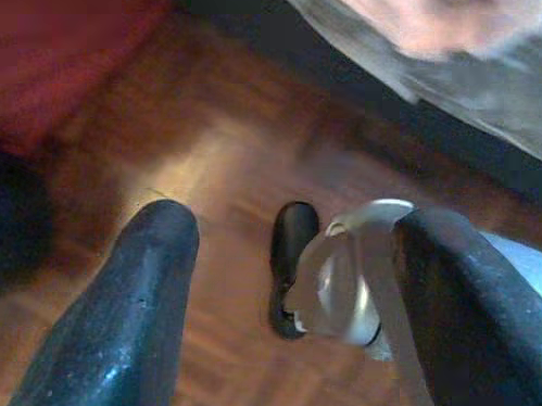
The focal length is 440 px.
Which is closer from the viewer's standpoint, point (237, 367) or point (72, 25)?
point (72, 25)

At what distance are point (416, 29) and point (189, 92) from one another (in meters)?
0.43

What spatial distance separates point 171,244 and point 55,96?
1.688ft

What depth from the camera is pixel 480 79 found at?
348mm

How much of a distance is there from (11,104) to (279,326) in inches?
17.56

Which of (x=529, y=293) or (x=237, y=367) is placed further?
(x=237, y=367)

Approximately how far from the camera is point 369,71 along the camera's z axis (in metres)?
0.44

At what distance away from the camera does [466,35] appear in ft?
0.87

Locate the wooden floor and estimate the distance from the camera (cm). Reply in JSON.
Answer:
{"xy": [227, 163], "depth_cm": 65.9}

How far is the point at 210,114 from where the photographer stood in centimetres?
65.5

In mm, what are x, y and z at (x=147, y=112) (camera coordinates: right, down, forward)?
(-186, -135, 658)

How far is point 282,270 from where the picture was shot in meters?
0.62

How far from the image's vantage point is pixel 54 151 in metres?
0.66

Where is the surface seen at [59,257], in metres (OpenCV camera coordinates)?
(-0.325, 0.085, 0.667)

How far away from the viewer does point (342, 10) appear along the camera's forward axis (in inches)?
13.56

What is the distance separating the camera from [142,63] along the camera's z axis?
0.65 m

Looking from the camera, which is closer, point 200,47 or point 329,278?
point 329,278

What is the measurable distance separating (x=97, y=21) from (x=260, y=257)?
1.249 feet
